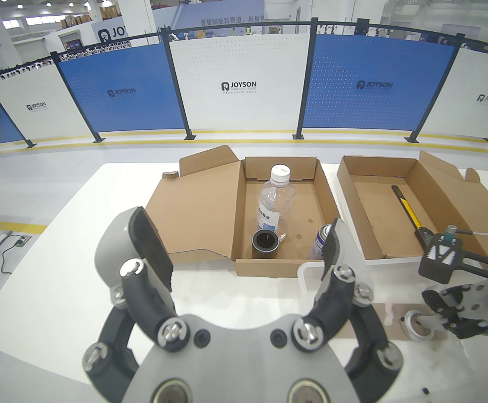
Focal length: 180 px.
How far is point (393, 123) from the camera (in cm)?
210.8
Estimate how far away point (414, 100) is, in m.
1.881
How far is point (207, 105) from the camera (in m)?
2.231
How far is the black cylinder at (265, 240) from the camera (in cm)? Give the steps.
Real size ≈ 5.5 cm
Edges: (265, 229), (265, 258)
Size in the image = 258 - 229 = 29 px
Distance from the camera = focal length * real size / size in the image = 180 * 5.5 / 29 = 34.1 cm
